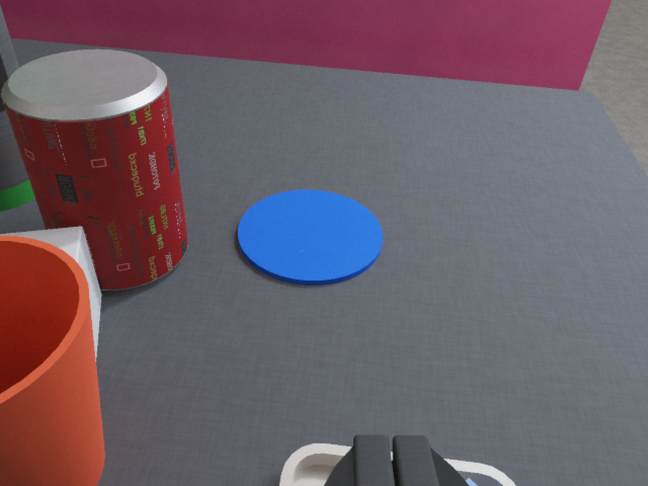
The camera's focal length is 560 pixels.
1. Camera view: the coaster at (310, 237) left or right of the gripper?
Left.
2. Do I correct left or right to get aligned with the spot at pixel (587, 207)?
Right.
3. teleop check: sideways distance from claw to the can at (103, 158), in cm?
11.9 cm left.
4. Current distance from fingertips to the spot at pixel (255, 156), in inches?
13.1 in.
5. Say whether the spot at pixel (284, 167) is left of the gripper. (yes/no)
Yes.
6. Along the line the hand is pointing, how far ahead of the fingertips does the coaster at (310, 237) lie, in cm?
23.2 cm.
